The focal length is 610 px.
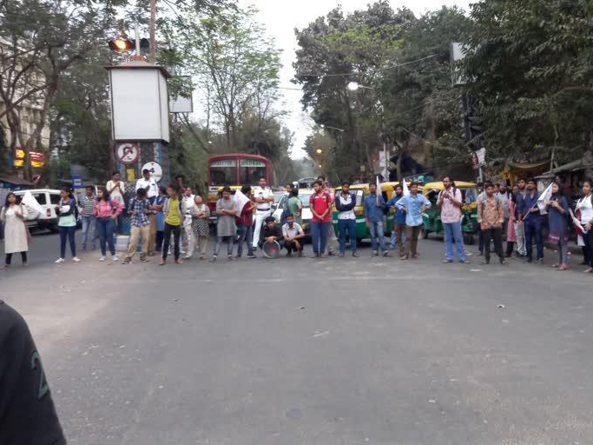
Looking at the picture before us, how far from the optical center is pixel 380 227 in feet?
47.4

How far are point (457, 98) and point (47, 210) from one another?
62.3ft

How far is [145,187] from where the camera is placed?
46.7 feet

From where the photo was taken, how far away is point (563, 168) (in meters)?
18.0

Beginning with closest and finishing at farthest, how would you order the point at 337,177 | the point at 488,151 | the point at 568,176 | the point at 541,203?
the point at 541,203, the point at 568,176, the point at 488,151, the point at 337,177

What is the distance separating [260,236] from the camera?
52.0ft

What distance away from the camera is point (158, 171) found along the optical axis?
49.9ft

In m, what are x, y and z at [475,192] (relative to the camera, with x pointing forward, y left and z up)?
(17.76, -5.17, 0.87)

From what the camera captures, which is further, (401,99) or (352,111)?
(352,111)

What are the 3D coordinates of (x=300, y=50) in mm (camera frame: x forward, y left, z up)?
(44096, -310, 12339)

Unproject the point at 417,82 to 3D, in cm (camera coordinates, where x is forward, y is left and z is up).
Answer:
(3310, -651, 757)

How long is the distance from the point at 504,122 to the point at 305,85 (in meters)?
30.8

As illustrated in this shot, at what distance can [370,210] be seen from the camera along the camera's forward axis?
14337mm

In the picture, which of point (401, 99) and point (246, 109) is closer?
point (401, 99)

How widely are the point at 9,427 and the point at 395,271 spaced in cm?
1049

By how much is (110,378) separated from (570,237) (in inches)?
572

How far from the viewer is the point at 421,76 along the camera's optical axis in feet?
107

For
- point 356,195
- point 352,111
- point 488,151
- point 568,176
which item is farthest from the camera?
point 352,111

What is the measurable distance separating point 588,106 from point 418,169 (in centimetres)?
2938

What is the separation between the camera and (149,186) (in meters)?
14.3

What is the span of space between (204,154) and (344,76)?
19.3m

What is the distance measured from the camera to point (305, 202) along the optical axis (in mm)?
18017

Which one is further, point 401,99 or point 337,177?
point 337,177
